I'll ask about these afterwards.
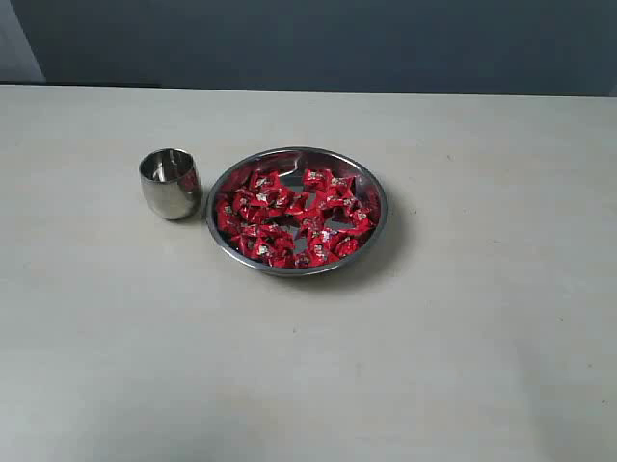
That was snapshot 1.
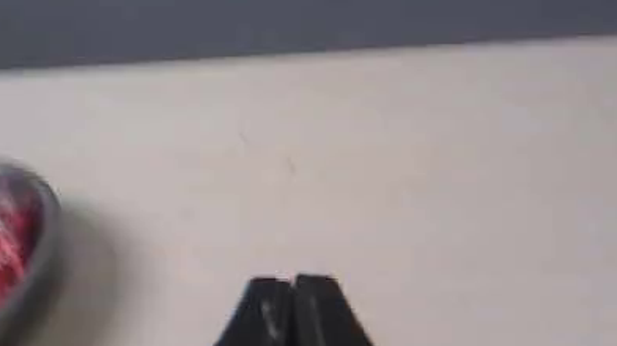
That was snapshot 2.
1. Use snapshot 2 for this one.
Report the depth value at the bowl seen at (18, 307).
0.386 m
